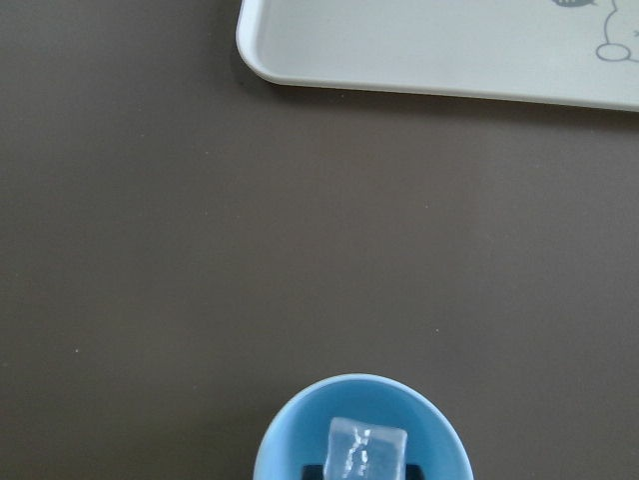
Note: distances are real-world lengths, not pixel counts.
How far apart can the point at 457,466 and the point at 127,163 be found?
24.7cm

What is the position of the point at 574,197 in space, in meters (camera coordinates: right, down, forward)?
(0.141, -0.023, 0.257)

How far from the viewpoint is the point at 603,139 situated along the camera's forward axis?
0.263 meters

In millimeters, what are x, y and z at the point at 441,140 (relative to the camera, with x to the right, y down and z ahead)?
(71, -58, 272)

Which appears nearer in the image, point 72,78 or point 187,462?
point 187,462

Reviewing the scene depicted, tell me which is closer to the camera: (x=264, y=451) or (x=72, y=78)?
(x=264, y=451)

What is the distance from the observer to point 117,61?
0.308m

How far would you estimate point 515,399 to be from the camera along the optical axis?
0.237 m

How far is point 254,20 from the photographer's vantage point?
29.7 centimetres

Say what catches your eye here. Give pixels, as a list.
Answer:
- single clear ice cube [365, 453]

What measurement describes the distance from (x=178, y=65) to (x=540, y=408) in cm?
29.4

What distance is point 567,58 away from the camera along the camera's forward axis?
0.274 m

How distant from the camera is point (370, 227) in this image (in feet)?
0.869

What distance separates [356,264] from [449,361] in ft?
0.234

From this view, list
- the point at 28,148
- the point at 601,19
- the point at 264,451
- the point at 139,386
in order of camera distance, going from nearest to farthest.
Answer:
1. the point at 264,451
2. the point at 139,386
3. the point at 601,19
4. the point at 28,148

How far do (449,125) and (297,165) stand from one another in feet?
0.308

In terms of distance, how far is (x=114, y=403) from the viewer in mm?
257

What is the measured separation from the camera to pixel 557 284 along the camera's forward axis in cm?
24.8
